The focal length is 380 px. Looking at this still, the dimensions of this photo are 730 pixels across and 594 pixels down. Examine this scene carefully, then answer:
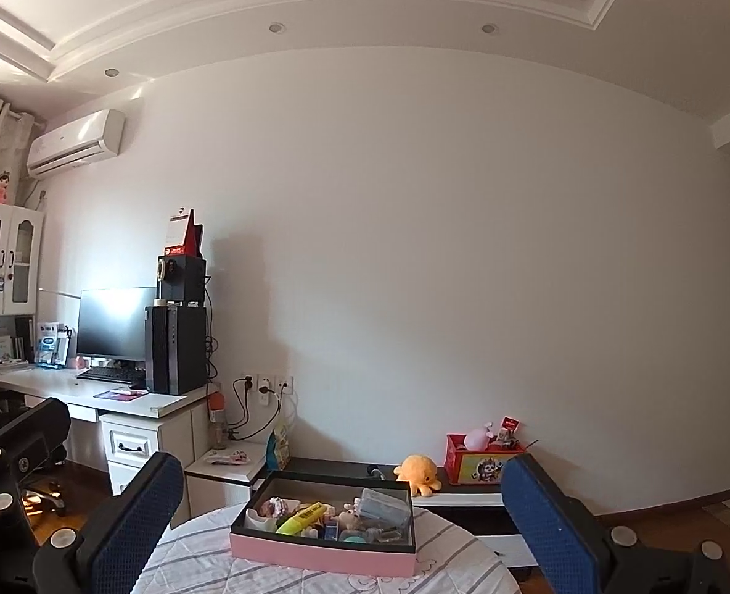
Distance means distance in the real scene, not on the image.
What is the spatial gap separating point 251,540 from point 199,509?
1.119m

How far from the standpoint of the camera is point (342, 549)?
45.4 centimetres

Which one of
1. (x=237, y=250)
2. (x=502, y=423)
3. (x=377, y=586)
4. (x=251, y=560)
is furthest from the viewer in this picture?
(x=237, y=250)

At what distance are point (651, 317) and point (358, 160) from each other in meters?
1.766

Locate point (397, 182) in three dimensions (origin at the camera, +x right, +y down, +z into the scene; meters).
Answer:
(0.162, -0.553, 1.775)

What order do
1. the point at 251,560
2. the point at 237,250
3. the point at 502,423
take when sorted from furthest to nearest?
the point at 237,250, the point at 502,423, the point at 251,560

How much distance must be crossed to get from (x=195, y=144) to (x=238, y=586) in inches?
81.51

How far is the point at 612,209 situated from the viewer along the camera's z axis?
1.720 meters

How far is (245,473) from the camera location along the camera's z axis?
133.9 centimetres

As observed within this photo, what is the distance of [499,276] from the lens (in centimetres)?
171.5

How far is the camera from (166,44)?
5.232ft

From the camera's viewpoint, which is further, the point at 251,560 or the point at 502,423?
the point at 502,423

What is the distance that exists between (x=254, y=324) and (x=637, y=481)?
7.535 feet

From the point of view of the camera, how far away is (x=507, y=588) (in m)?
0.399

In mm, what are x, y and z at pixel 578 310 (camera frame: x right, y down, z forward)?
(1062, 37, 1684)

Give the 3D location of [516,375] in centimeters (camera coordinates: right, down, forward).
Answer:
(72.3, 35.2, 166.9)

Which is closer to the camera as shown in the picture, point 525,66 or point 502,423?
point 502,423

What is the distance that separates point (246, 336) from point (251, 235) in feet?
1.611

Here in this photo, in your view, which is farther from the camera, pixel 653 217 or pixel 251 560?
pixel 653 217

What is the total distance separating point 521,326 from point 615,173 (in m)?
1.096

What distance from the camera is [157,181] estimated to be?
1838mm

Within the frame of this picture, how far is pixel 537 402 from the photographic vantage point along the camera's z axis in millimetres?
1652

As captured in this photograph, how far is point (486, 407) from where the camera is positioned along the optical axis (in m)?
1.662
